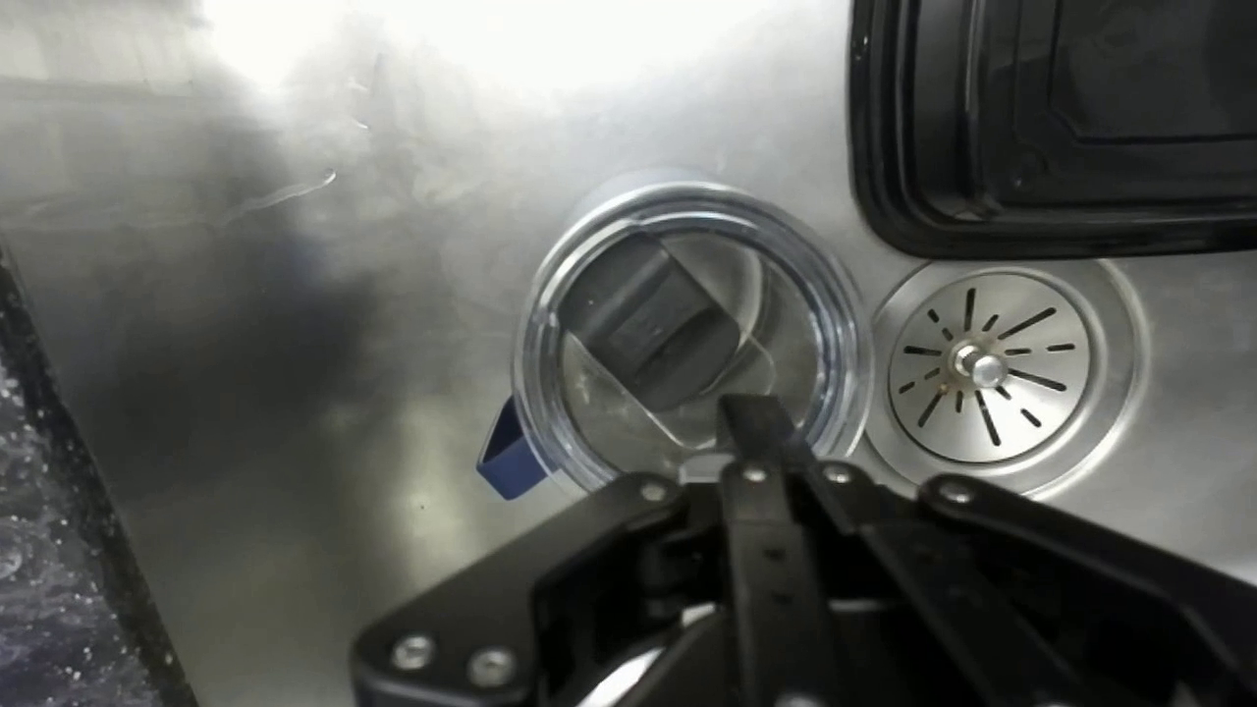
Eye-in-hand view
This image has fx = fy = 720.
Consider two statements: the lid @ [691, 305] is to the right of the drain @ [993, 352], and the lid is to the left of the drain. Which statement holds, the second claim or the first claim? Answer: the second claim
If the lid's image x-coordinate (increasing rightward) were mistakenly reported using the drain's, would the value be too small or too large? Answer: too large
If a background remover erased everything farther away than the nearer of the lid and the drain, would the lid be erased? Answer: no
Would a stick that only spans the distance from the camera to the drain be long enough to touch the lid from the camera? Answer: yes
